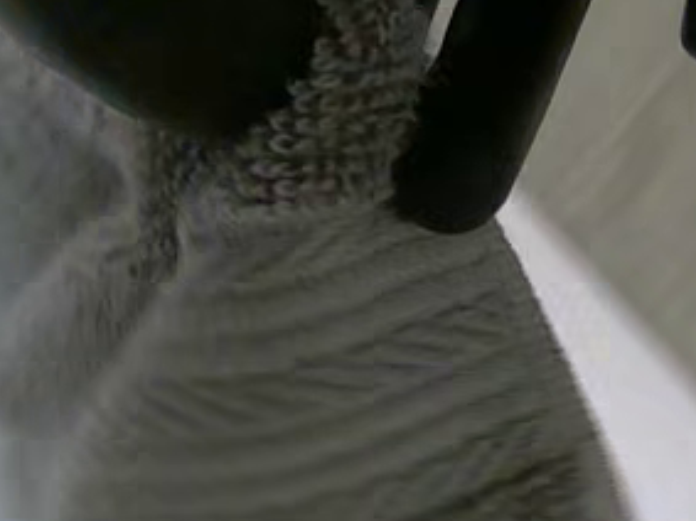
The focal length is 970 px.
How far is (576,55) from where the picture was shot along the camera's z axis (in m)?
0.76

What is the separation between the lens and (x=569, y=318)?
2.307ft

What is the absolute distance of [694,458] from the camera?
651 mm

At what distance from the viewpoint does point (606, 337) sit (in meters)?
0.71
